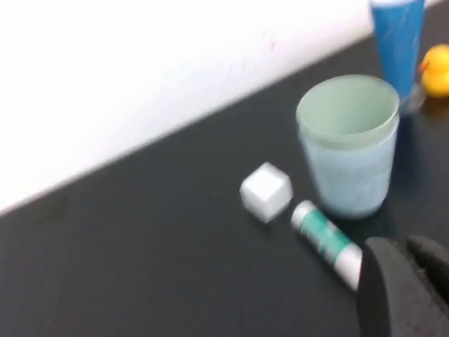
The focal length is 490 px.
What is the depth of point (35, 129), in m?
0.571
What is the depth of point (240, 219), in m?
0.484
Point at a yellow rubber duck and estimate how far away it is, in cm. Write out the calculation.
Location: (444, 71)
Opposite edges: (443, 44), (443, 96)
Apparent size = 96 - 44 = 52 px
Real size ≈ 5.8 cm
Distance = focal length × real size / apparent size = 490 × 5.8 / 52 = 54.7 cm
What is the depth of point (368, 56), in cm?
65.1
